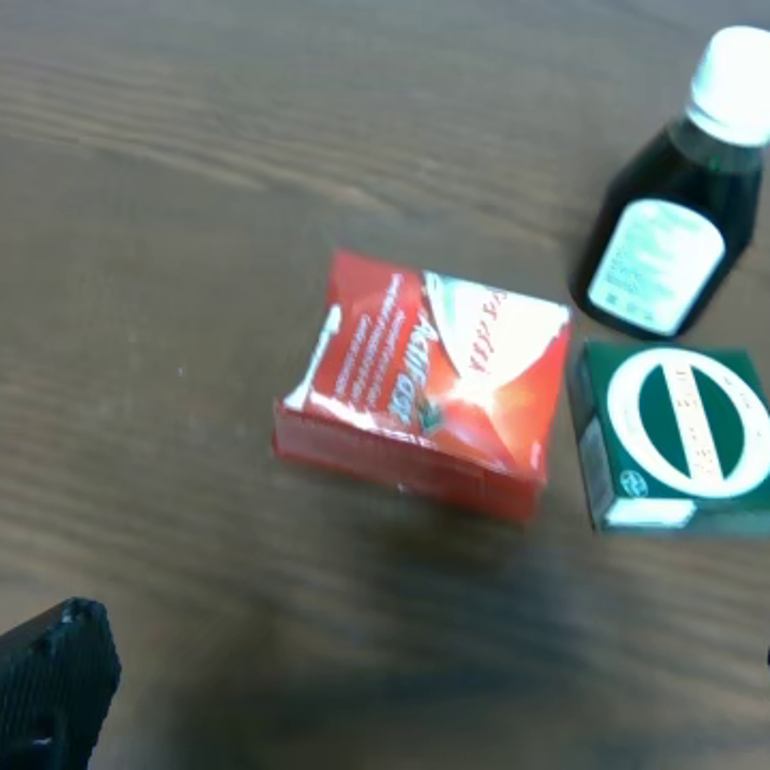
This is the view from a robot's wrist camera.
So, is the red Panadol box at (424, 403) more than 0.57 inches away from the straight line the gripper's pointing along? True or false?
True

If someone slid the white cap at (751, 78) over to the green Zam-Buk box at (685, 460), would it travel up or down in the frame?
Down

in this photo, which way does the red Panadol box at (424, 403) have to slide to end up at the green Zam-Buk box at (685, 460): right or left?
Right

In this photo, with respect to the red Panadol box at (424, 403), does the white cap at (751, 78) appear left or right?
Right

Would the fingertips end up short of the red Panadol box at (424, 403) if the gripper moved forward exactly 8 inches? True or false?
False

